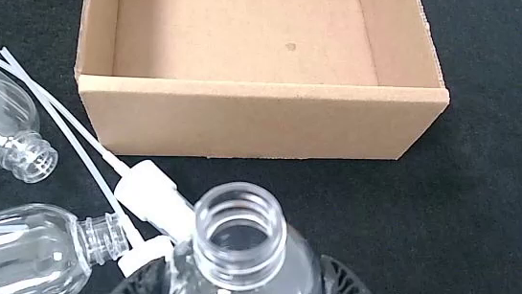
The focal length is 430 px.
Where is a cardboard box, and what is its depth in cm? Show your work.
Pixel: (262, 120)
Endpoints: (75, 67), (440, 67)
Size in pixels = 440 - 75 = 365 px
Actual size ≈ 14.9 cm
Distance from the camera = focal length × actual size / size in pixels = 430 × 14.9 / 365 = 17.6 cm
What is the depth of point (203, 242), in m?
0.098
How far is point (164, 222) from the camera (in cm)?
18.0
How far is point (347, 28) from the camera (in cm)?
24.9
